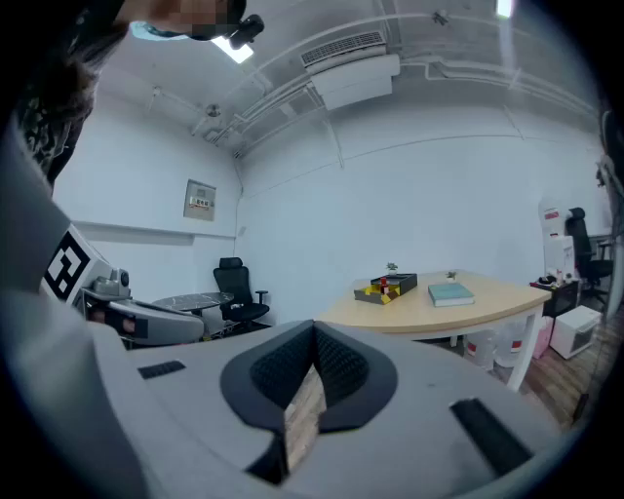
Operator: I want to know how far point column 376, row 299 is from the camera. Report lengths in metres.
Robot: 0.67 meters
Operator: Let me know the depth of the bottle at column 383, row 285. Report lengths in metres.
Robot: 0.73 meters
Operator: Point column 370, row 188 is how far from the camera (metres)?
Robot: 1.49 meters
